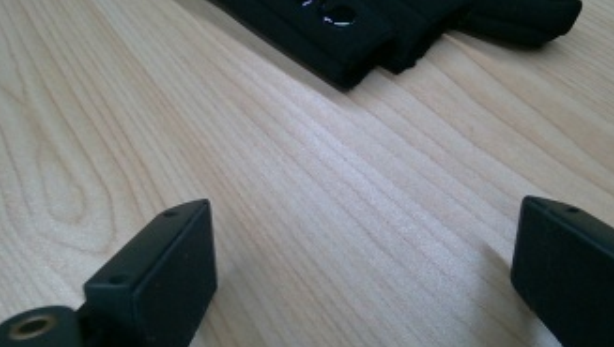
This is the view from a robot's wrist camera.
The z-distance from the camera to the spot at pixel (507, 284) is 10cm.
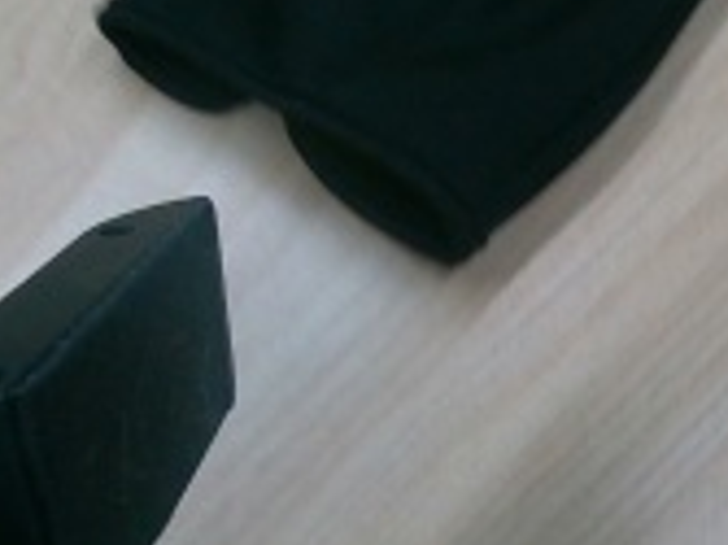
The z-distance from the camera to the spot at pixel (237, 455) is 16cm.
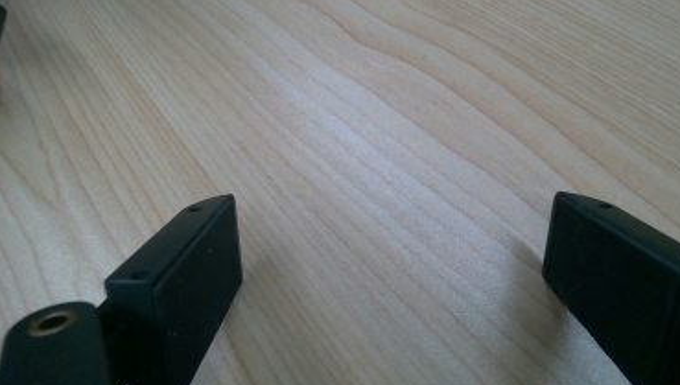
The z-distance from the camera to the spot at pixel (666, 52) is 14cm.
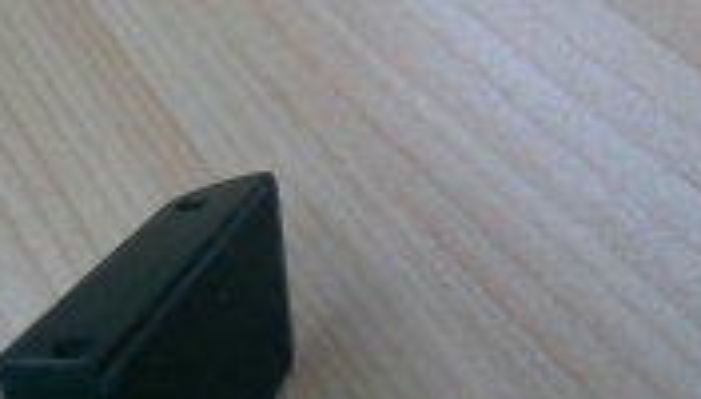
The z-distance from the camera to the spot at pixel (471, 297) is 11cm.
